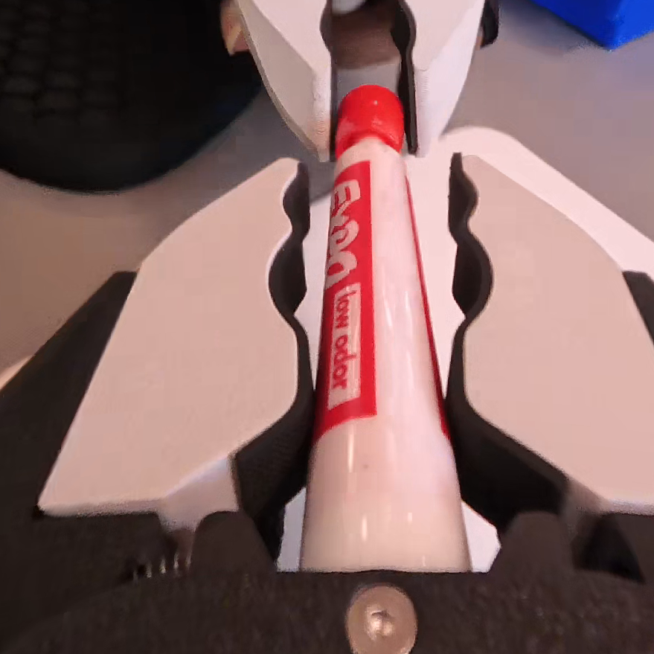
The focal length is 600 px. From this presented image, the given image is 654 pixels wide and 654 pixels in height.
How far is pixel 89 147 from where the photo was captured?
236mm

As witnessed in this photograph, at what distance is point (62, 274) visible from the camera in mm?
225

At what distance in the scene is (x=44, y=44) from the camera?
0.269 metres

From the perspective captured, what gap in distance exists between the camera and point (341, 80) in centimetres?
27.0

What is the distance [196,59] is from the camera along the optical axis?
0.864ft

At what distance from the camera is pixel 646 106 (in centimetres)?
26.7

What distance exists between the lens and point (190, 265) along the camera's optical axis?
0.318ft

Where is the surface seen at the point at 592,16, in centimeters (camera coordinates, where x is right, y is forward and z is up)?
(14.2, 27.9, 16.9)

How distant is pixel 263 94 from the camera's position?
10.85 inches

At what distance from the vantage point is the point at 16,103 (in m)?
0.247
